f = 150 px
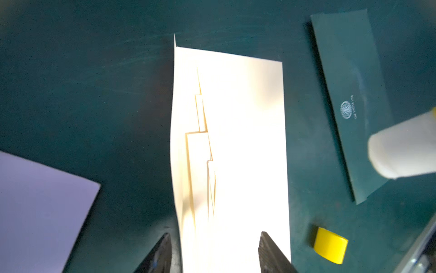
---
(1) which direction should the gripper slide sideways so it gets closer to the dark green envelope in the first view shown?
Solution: Right
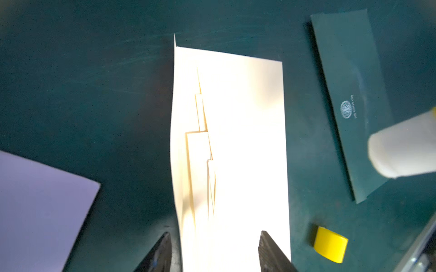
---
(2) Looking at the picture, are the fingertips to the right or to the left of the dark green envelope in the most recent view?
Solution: Left
